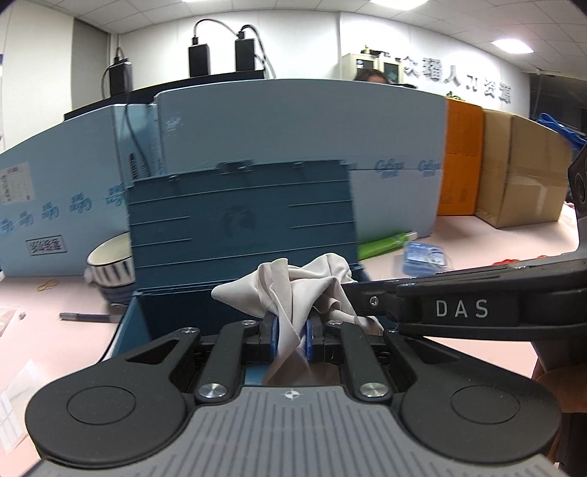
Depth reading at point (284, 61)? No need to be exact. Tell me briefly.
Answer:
3197 mm from the camera.
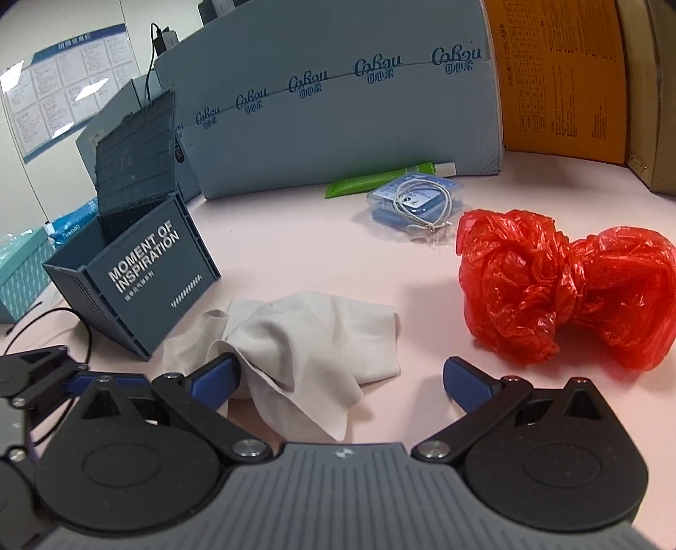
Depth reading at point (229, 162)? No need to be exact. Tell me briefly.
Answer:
425 mm from the camera.
